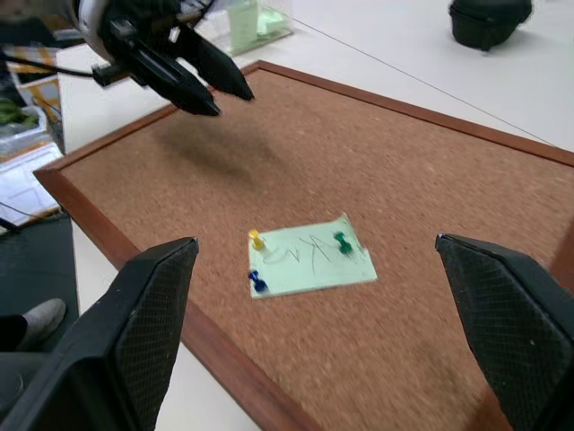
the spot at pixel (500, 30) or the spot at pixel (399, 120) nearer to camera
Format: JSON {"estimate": "spot at pixel (399, 120)"}
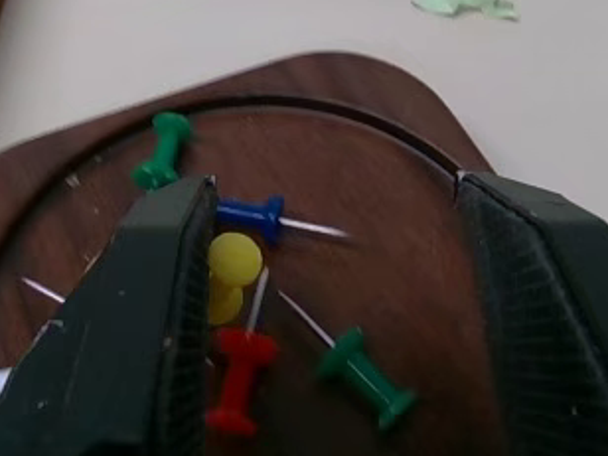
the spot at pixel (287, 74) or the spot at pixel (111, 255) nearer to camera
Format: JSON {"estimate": "spot at pixel (111, 255)"}
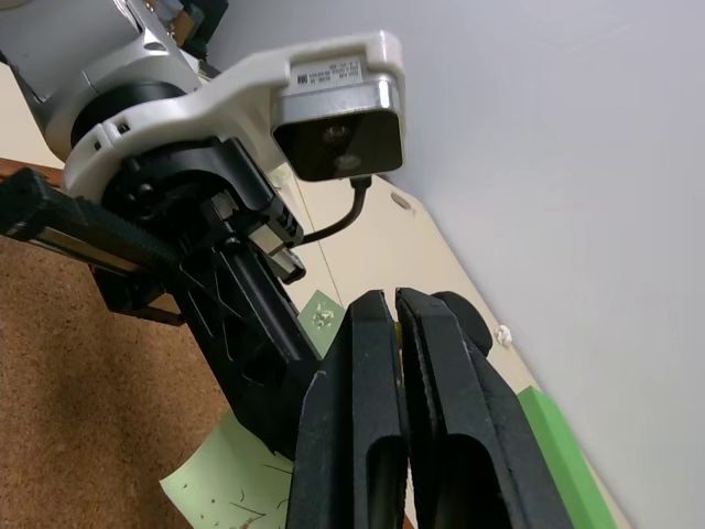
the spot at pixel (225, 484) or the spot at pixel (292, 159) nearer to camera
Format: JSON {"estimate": "spot at pixel (225, 484)"}
